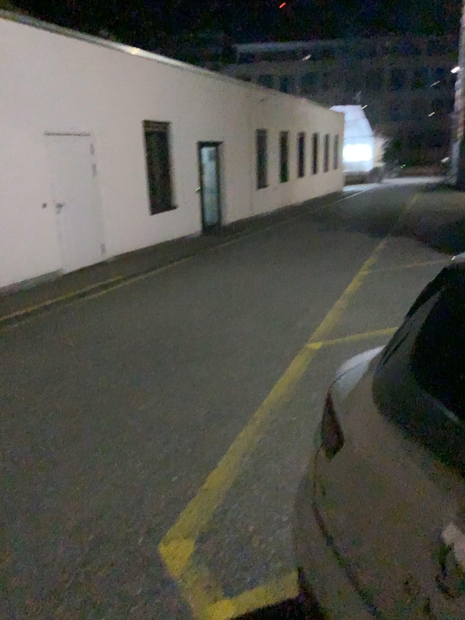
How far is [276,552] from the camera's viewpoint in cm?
213

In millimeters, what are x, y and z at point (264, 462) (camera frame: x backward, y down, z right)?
(-2820, 869, 177)

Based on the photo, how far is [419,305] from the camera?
132 centimetres

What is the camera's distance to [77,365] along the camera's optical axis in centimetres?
437

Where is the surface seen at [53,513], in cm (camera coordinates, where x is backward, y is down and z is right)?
(-244, 99, -84)

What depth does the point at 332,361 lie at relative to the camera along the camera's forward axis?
14.0 feet

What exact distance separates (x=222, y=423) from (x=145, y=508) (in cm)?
92

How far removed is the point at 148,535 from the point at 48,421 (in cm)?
138

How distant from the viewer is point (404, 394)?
44.6 inches

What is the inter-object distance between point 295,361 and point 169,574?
250cm

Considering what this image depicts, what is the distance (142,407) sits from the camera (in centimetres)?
354

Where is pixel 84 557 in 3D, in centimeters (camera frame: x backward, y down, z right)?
(-216, 106, -61)

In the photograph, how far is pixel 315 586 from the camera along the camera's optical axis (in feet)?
3.84

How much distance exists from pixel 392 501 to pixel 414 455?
10cm

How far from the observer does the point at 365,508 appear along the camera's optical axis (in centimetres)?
106

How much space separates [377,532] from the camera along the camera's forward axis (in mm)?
990

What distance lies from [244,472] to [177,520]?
50 cm

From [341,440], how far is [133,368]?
3.30 meters
